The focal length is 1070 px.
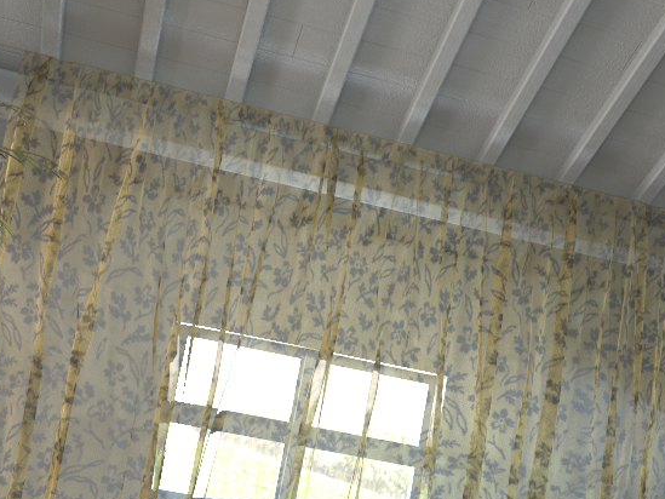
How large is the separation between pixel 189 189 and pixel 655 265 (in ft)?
15.7

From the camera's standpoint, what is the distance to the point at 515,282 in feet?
36.1

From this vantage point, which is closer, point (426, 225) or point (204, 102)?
point (426, 225)

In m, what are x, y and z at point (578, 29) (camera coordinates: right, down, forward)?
(1.07, -0.96, 4.68)

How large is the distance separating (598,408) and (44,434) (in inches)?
219

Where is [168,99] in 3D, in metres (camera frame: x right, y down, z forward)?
(-1.70, -1.56, 11.31)

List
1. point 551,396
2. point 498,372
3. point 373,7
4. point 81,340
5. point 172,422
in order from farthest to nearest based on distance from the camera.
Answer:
point 81,340, point 551,396, point 498,372, point 172,422, point 373,7

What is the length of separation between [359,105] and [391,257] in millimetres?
5997

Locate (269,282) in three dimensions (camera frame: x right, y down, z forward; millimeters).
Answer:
(-642, 342, 11023)

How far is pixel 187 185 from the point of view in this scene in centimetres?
1132

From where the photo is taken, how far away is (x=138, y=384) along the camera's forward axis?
10.3m

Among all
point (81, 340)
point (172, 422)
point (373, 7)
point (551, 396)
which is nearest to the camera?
point (373, 7)

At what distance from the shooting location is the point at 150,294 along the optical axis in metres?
10.9

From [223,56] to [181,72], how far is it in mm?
238

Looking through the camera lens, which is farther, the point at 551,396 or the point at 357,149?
the point at 551,396

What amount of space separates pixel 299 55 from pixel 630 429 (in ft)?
22.2

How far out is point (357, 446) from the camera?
1048 cm

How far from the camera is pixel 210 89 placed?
16.9 feet

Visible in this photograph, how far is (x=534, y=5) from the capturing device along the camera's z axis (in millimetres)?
4593

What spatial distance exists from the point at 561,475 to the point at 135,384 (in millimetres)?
4256

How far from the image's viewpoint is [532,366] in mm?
10306

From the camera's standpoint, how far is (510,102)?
501cm

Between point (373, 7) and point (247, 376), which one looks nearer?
point (373, 7)
